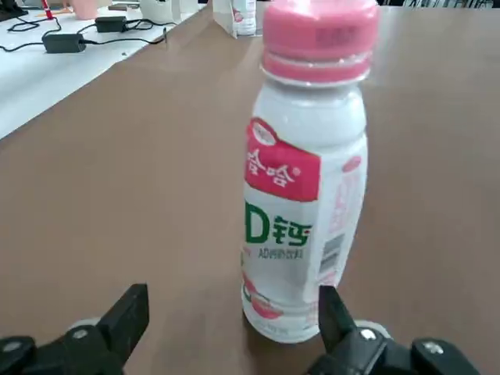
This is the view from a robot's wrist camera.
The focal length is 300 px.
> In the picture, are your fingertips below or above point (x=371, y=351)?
The fingertips appear above point (x=371, y=351) in the picture.
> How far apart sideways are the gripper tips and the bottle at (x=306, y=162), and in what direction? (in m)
Probably 0.030 metres to the right.
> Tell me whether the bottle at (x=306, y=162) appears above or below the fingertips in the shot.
The bottle at (x=306, y=162) appears above the fingertips in the shot.
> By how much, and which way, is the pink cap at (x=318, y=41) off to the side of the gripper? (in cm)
Roughly 3.0 centimetres to the right.
